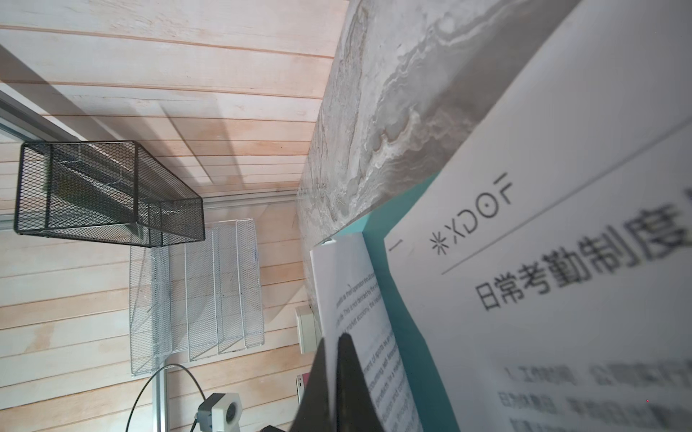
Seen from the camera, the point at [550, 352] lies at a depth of 2.7 in.
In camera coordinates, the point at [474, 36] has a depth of 3.4 in.
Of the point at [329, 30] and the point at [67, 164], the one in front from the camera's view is the point at [329, 30].
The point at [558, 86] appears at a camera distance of 2.4 in.
